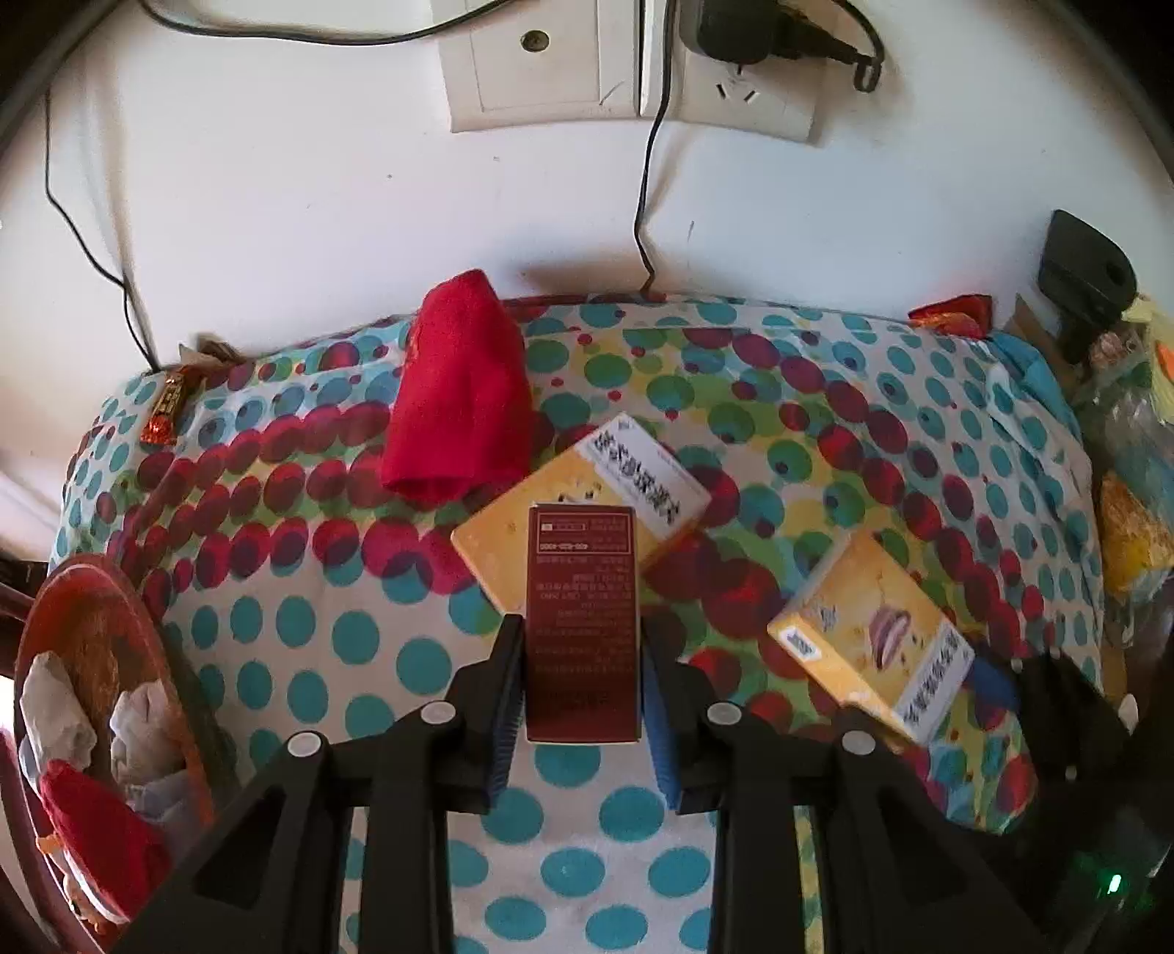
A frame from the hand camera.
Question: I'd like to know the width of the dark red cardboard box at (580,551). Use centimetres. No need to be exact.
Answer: Approximately 3cm.

